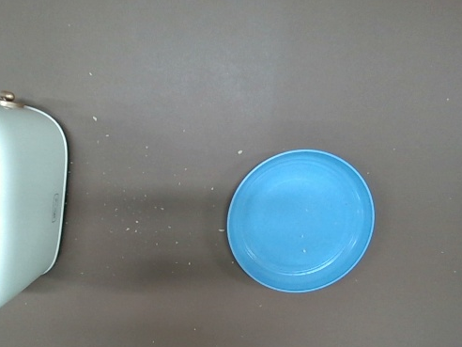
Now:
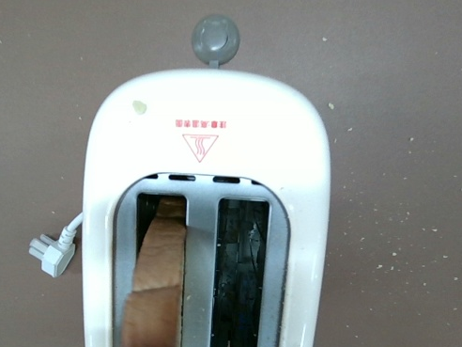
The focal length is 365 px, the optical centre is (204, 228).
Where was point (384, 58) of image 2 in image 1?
[129, 92]
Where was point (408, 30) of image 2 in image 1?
[144, 76]
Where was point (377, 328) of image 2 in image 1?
[127, 270]
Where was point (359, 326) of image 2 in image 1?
[115, 268]
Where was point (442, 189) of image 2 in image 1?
[167, 182]
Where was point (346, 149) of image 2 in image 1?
[104, 148]
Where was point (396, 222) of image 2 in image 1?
[138, 200]
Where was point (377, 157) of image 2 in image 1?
[125, 156]
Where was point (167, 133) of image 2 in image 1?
out of view
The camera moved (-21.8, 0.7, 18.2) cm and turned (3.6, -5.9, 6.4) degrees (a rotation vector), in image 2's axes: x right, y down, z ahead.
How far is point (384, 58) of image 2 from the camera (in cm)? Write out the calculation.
In image 1: (129, 92)
Lens distortion: small
Without the rotation = (129, 92) rotated by (-3.6, 5.9, -6.4) degrees = (156, 126)
Disparity in x = 156 - 384 = -228 px
Pixels from centre = 156 - 204 = -48 px
Depth = (focal length * move right - pixels from centre * move ahead) / disparity = (365 * (-21.8) - (-48) * 18.2) / (-228) = (-7957 - (-873.6)) / (-228) = -7083.4 / (-228) = 31.1 cm
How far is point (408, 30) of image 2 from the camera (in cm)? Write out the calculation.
In image 1: (144, 76)
Lens distortion: small
Without the rotation = (144, 76) rotated by (-3.6, 5.9, -6.4) degrees = (168, 109)
Disparity in x = 168 - 408 = -240 px
Pixels from centre = 168 - 204 = -36 px
Depth = (focal length * move right - pixels from centre * move ahead) / disparity = (365 * (-21.8) - (-36) * 18.2) / (-240) = (-7957 - (-655.2)) / (-240) = -7301.8 / (-240) = 30.4 cm
